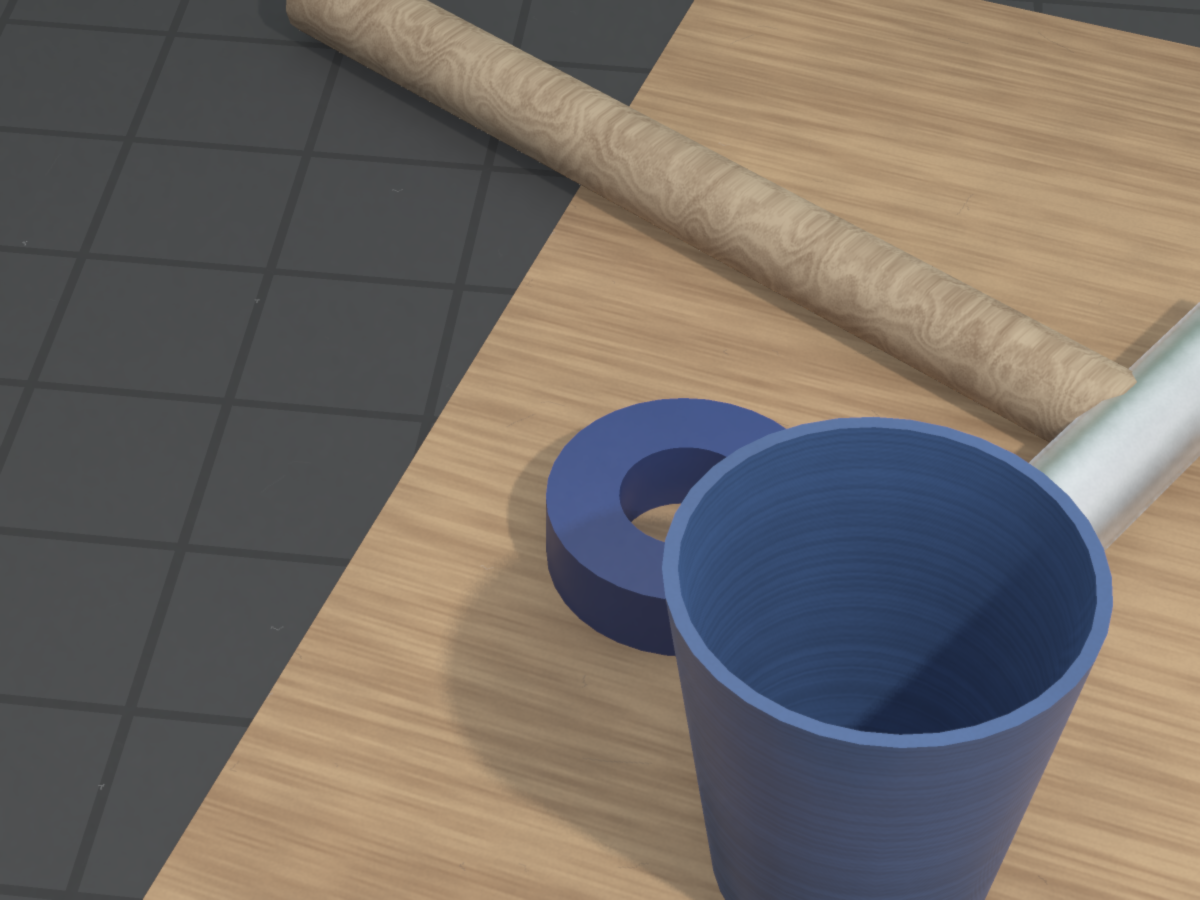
* **distance from camera to the spot at pixel 704,407:** 62.4cm.
* **farther item, the spot at pixel 739,620 vs the spot at pixel 749,429:** The spot at pixel 749,429.
* **the cup at 876,637 distance from viewpoint:** 55.1cm.
* **camera-to-spot at pixel 555,496 distance:** 60.2cm.
* **the spot at pixel 799,246 depth value:** 66.2cm.
* **depth of the spot at pixel 994,664:** 53.6cm.
